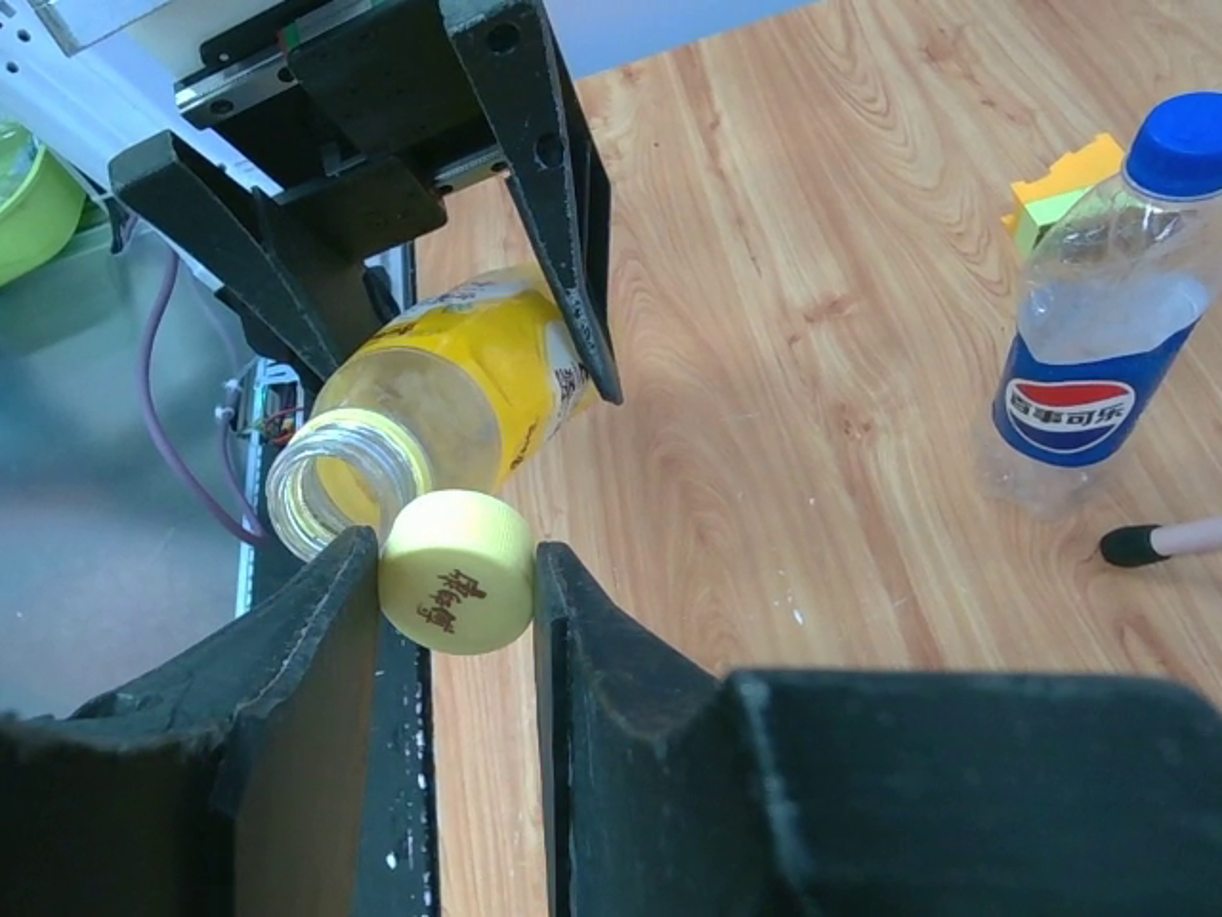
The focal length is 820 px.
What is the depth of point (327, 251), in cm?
26.3
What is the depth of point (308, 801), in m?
0.097
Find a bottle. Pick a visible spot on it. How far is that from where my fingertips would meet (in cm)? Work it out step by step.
Where the fingertips would meet: pixel (457, 553), depth ≈ 14.9 cm
Bottle: pixel (1131, 266), depth ≈ 28.8 cm
Ahead = object depth - fingertip depth = 28.8 - 14.9 = 13.9 cm
Right of the fingertips ≈ 23.4 cm
Down from the fingertips ≈ -8.5 cm
Straight-line distance = √(ahead² + right² + down²) = √(13.9² + 23.4² + (-8.5)²) = 28.5 cm
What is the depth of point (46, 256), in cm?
83.0
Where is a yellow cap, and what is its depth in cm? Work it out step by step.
Pixel: (455, 558)
Opposite edges: (456, 491), (456, 654)
Apparent size = 654 - 491 = 163 px
True size ≈ 2.9 cm
Distance = focal length × true size / apparent size = 820 × 2.9 / 163 = 14.6 cm
